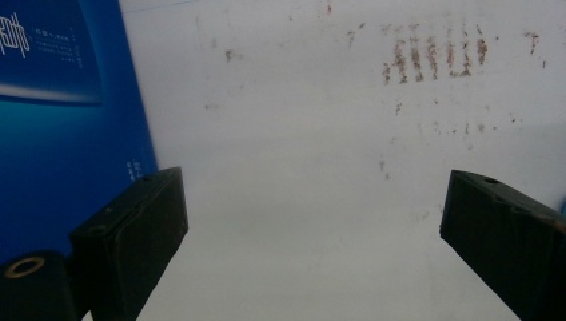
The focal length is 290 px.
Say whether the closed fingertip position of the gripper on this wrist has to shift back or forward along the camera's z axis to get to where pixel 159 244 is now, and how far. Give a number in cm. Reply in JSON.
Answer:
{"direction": "back", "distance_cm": 3.5}

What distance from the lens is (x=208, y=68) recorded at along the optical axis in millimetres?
221

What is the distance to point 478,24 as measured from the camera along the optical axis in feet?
0.655

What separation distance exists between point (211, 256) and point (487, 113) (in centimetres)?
25.0

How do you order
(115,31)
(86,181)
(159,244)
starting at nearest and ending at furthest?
(159,244)
(86,181)
(115,31)

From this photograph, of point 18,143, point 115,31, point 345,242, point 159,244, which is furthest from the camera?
point 345,242

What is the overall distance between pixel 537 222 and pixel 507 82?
7.60 inches

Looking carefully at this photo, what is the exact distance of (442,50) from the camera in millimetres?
205

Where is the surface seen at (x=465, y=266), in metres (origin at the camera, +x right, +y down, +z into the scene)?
(0.152, 0.089, 0.241)

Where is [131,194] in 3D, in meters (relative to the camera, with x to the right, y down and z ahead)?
(-0.041, 0.009, 0.077)

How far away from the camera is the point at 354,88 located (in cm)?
21.6

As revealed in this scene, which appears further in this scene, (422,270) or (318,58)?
(422,270)

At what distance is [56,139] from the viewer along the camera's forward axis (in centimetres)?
14.8

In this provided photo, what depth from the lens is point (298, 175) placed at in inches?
9.24

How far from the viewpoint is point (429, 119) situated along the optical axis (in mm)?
217

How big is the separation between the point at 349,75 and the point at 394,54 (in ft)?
0.115

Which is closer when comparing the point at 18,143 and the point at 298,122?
the point at 18,143

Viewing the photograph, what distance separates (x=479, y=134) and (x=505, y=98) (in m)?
0.030

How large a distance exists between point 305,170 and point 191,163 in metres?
0.094

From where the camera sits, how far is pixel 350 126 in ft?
0.730

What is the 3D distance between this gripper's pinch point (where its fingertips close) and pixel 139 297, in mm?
68

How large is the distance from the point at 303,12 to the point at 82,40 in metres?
0.144

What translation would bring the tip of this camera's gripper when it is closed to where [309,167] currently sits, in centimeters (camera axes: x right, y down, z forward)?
(1.1, -0.2, 11.9)

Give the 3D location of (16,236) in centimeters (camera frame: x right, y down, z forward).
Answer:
(-11.4, 3.2, 12.3)

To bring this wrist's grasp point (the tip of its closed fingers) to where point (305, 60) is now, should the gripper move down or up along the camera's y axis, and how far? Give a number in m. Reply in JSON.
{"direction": "up", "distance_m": 0.082}

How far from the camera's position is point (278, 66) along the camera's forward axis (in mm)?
217

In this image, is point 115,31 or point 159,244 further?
point 115,31
